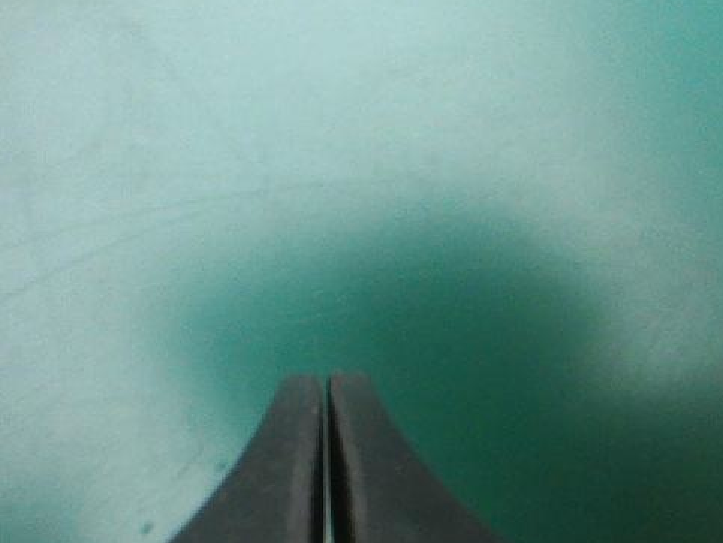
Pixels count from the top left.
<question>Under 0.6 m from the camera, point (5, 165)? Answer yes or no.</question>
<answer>Yes.</answer>
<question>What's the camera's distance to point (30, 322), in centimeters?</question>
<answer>About 24.7 cm.</answer>
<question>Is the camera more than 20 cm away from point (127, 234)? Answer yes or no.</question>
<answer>Yes.</answer>
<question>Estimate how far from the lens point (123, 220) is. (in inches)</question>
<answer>About 10.7 in.</answer>
